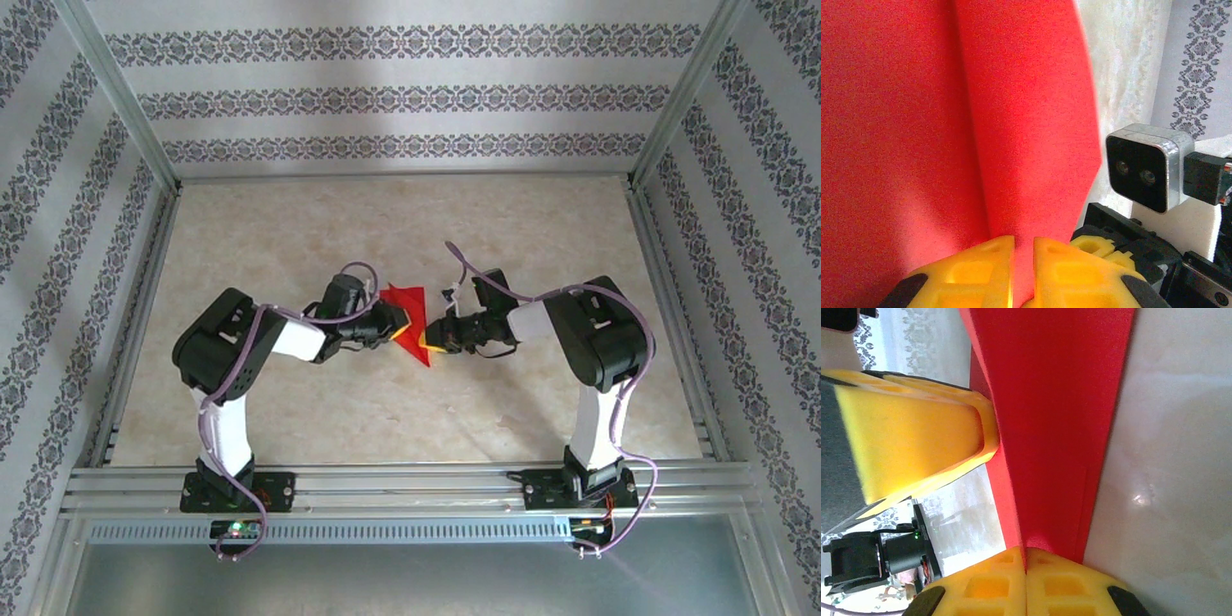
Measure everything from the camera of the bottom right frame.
Prompt: the depth at the folded paper at <1059, 404>, in centimeters? Leave out the unit.
Response: 7

Prompt: How much up-down offset separates the folded paper at <1059, 404> from the TCP's approach line in the tool frame, in centimeters? Leave out the unit. Use signs: + is up.
Response: 6

